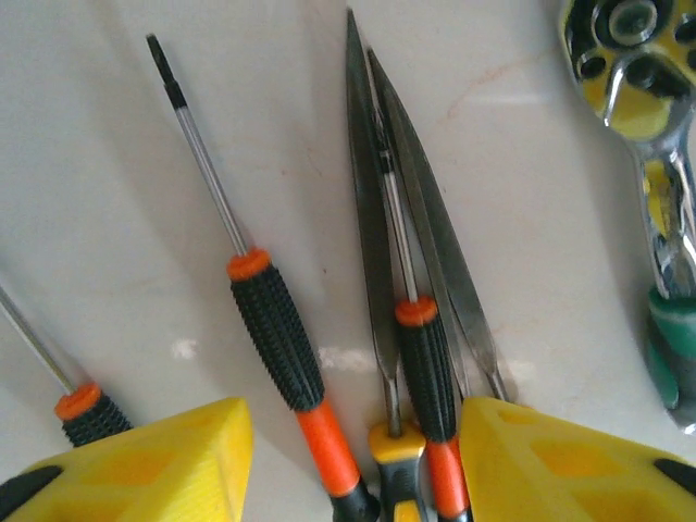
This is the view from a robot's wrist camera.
How far does the black-and-orange screwdriver located at (277, 348) lie from the point of view of this shot?
A. 6.6 cm
B. 10.8 cm
C. 4.0 cm

B

What depth does the camera see the spot at pixel (251, 51) at?
A. 19.1 cm
B. 9.3 cm

B

How far is the spot at pixel (107, 452) from me, looking through this camera?
A. 4.8 cm
B. 9.6 cm
C. 3.4 cm
D. 6.8 cm

D

From the camera, how far is the spot at pixel (442, 260)?
A. 6.3 cm
B. 11.4 cm

B

Find the depth of the spot at pixel (128, 212).
A. 19.6 cm
B. 10.2 cm
C. 5.3 cm
D. 37.5 cm

B

Can you tell if the spot at pixel (328, 445) is more than 7 cm away from the camera?
A. No
B. Yes

B

Can you estimate how far the spot at pixel (251, 51) is from the black-and-orange screwdriver located at (277, 348)?
A. 3.6 cm
B. 7.0 cm

B

